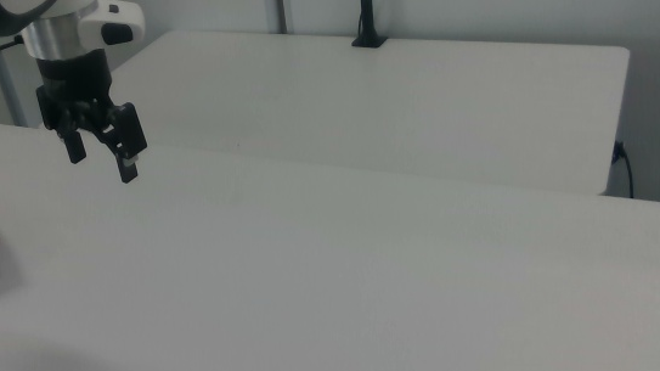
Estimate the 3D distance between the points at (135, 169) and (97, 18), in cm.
19.0
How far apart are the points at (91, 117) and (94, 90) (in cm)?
4.0
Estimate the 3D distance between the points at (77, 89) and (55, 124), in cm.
12.0
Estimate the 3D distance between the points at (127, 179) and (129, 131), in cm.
7.4
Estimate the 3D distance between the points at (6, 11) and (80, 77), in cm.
14.3
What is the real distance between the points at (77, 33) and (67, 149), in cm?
19.2
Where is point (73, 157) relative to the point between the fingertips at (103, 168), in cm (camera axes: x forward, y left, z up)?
1.2, 4.1, 1.4
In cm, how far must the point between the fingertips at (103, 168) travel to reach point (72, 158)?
4.6
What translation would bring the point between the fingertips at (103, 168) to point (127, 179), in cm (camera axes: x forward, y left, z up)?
-3.3, -3.5, -1.4
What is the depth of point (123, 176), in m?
0.882
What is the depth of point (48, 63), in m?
0.809
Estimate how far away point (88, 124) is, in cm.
85.1
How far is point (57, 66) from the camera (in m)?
0.800
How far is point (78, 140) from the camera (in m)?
0.931
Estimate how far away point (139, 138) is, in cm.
85.1
